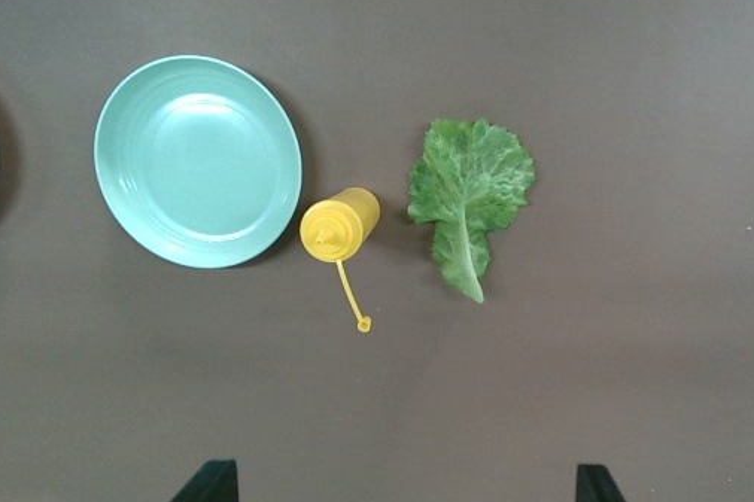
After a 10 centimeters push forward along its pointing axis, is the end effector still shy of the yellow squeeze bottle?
yep

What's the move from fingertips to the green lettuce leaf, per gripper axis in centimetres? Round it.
right: 3 centimeters, up: 10 centimeters, forward: 40 centimeters

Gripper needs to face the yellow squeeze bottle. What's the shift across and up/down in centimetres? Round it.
left: 7 centimeters, up: 6 centimeters

